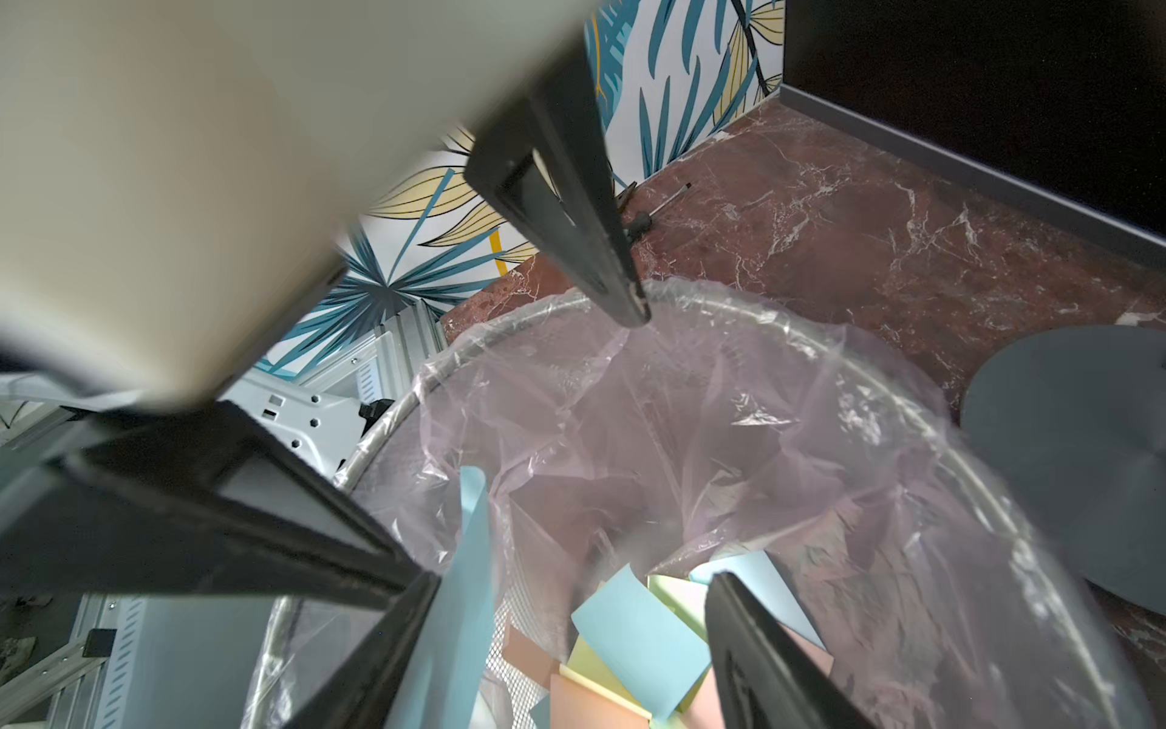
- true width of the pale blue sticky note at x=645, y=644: 1.9 in
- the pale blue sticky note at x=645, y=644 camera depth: 9.6 in
